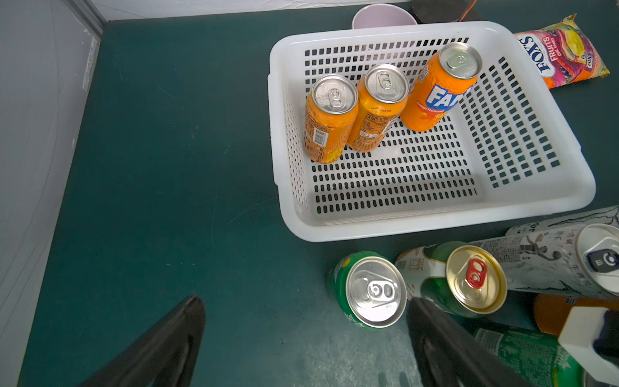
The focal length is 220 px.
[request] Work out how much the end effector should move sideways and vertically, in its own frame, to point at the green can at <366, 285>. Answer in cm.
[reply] Go 5.4 cm right and 7.3 cm down.
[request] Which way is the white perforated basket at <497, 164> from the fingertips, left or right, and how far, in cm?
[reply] Maybe 28.3 cm right.
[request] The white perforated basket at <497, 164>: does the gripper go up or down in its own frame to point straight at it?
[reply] Move the gripper down.
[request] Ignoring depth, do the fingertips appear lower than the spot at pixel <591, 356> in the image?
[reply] No.
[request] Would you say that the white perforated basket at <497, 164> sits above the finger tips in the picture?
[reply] Yes.
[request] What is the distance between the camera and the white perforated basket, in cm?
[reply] I'd say 31.9 cm.
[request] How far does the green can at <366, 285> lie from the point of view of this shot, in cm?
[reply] About 19.4 cm.
